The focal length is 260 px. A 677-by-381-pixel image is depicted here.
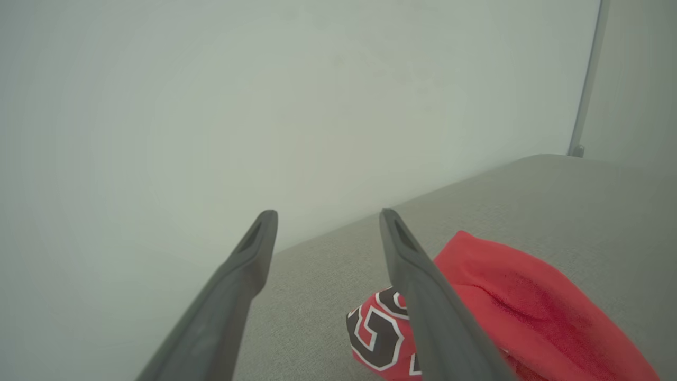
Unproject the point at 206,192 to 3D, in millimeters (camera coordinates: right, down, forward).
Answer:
(-209, -31, 403)

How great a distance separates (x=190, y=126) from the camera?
1.176ft

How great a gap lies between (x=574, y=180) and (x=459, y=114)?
289mm

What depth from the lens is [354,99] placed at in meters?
0.445

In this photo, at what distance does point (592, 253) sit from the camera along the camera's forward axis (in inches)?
13.25

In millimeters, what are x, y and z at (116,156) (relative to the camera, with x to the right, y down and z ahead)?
(-298, -74, 332)

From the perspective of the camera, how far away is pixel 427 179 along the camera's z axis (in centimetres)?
58.7

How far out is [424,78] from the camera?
1.582 feet

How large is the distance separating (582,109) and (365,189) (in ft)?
2.294

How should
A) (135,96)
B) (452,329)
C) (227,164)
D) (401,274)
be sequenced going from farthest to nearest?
(227,164)
(135,96)
(401,274)
(452,329)

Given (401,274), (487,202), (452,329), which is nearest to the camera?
(452,329)

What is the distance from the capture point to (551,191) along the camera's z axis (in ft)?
1.648

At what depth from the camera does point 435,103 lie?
0.513 m

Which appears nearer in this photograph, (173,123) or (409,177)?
(173,123)

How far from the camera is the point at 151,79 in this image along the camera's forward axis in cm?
31.6

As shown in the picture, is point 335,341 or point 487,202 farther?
point 487,202

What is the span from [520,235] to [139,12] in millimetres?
591

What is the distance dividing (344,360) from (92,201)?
39.1 centimetres

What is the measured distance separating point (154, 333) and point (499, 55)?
876 mm

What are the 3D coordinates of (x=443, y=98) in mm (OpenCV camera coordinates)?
(212, -229, 516)

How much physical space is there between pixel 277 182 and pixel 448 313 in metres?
0.413

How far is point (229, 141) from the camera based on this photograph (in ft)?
1.273

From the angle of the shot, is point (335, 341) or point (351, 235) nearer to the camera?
point (335, 341)
